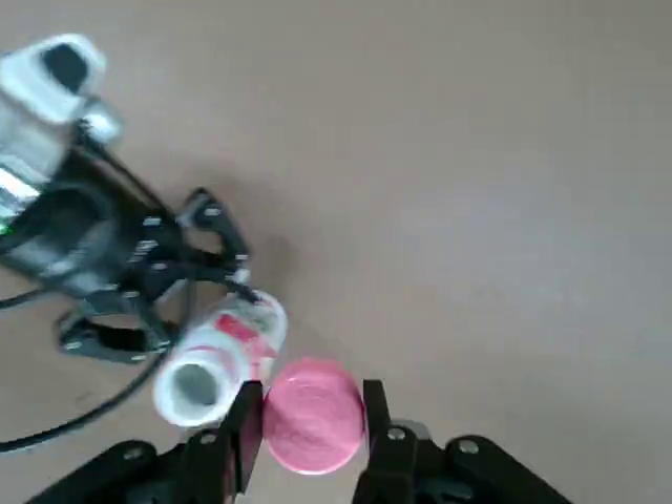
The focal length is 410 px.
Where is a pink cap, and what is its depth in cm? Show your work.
Position in the image: (312, 415)
Opposite edges: (313, 359), (313, 474)
Span in the image = 474 - 359 = 115 px
Physical span ≈ 4.0 cm
Depth = focal length × physical span / span in the image = 410 × 4.0 / 115 = 14.3 cm
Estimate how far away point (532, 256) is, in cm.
40.7
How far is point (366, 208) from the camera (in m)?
0.395
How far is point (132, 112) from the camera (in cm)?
37.9
